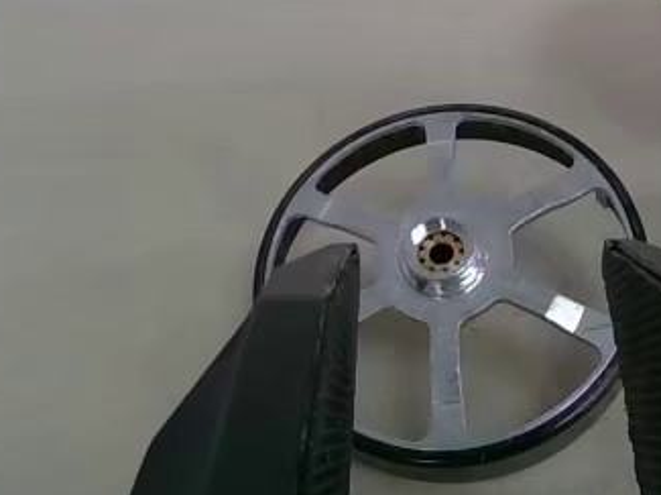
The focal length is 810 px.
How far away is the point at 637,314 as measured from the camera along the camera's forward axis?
8.9cm

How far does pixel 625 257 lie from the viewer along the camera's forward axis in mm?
94

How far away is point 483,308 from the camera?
159 millimetres

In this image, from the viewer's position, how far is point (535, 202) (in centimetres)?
17.6

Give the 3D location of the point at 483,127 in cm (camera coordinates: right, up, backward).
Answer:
(3.6, 2.8, -18.4)

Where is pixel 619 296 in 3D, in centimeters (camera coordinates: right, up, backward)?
(3.6, -0.6, -9.7)

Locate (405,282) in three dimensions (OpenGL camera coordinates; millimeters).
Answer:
(15, -7, -162)

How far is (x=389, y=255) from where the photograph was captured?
16.7cm

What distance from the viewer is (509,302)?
16.0cm

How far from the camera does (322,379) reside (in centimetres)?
7.2

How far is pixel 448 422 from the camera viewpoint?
0.155 metres

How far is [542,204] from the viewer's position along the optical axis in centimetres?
17.6
